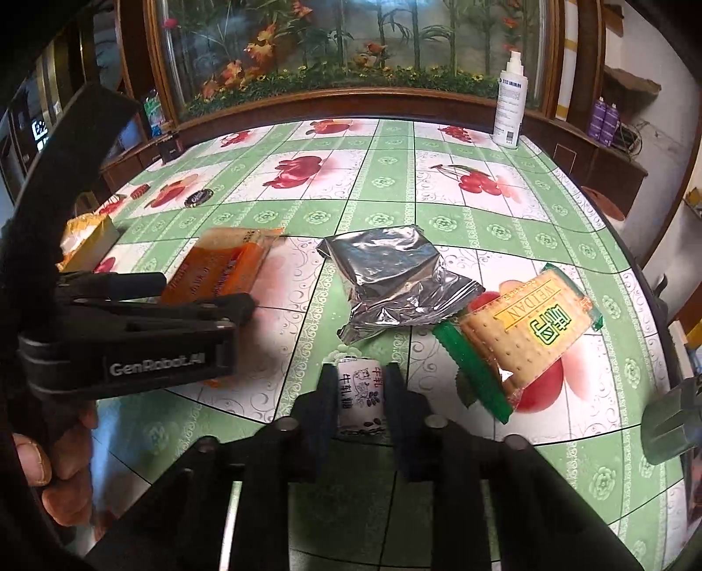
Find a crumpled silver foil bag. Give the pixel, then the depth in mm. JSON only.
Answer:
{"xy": [394, 281], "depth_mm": 133}

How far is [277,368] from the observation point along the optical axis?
5.24 inches

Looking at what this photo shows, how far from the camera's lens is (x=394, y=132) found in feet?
1.161

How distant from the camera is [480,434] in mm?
105

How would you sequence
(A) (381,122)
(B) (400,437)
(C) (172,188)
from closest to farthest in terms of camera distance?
(B) (400,437), (C) (172,188), (A) (381,122)

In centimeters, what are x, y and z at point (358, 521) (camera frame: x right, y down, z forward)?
(0.0, 9.1, 8.6)

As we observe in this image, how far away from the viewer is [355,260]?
0.472 ft

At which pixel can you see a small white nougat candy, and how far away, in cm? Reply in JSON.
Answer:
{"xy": [360, 397], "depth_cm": 10.8}

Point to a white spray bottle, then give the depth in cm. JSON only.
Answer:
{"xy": [508, 101], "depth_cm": 27.5}

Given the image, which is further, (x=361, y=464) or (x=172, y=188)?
(x=172, y=188)

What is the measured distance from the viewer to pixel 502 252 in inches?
7.05

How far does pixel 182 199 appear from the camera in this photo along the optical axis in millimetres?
275

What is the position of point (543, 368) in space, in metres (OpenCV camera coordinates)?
(0.088, 0.031, 0.104)

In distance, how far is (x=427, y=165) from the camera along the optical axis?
272mm

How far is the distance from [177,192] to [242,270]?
10.52 inches

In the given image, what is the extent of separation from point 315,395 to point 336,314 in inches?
2.56

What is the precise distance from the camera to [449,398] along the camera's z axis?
11.8cm

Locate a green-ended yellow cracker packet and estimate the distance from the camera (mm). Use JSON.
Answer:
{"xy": [522, 334], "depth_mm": 115}

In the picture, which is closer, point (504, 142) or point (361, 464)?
point (361, 464)

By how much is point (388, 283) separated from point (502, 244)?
11.5 cm

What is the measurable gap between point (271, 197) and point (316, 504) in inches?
9.99
